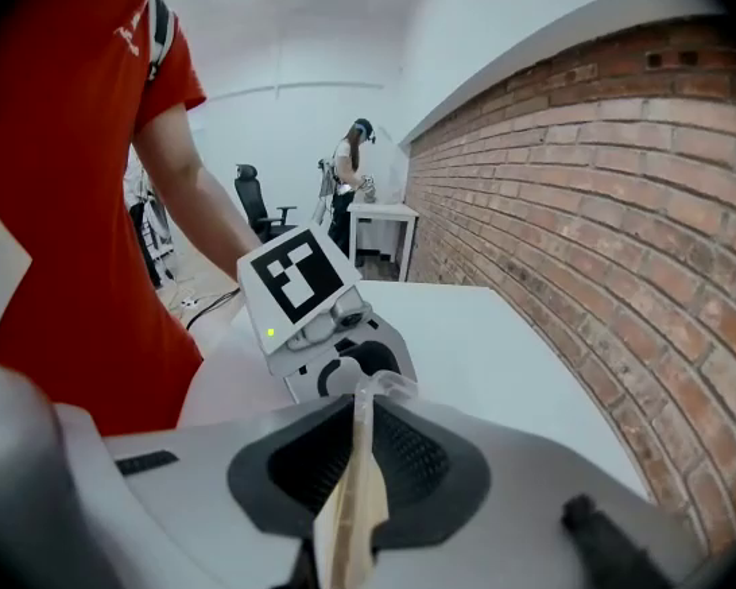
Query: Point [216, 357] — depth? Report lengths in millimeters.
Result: Approximately 249 millimeters.
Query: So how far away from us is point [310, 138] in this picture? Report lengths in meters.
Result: Approximately 2.064 meters.
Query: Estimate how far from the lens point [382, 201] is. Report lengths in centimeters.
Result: Approximately 239.6 centimeters.
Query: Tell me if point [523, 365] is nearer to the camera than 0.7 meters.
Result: Yes.
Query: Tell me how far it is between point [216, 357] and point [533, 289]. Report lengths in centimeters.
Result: Approximately 74.2 centimeters.
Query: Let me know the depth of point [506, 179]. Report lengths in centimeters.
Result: Approximately 60.1 centimeters.
